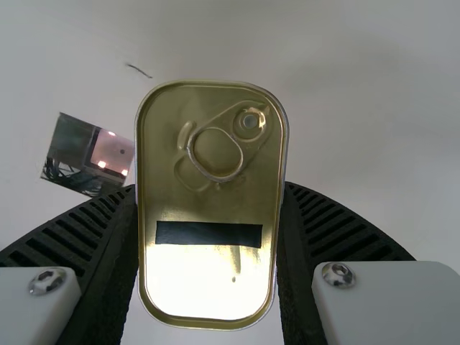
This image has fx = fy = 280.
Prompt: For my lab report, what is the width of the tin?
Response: 53 millimeters

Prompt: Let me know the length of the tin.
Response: 94 millimeters

